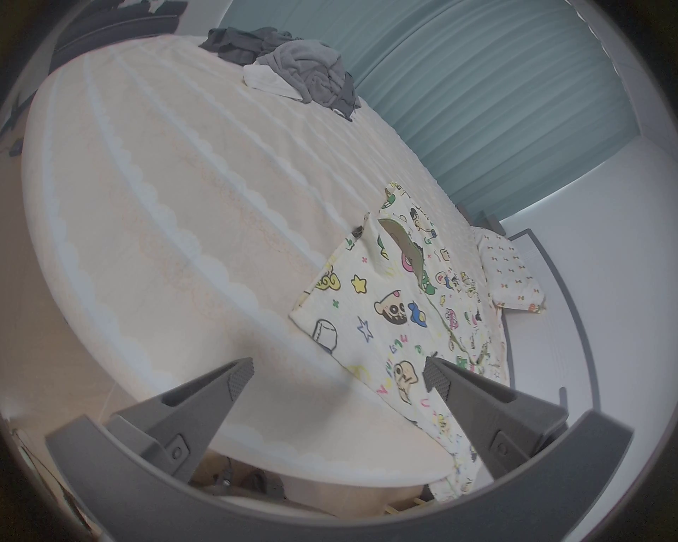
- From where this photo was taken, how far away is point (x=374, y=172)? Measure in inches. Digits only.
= 14.9
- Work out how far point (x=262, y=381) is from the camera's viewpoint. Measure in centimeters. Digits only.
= 10.7
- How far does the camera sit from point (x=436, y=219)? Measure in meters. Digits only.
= 0.554
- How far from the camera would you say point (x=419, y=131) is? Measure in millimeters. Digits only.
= 1114
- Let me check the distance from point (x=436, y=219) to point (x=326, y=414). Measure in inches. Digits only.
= 24.3
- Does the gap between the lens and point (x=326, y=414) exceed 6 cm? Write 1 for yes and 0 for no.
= 1
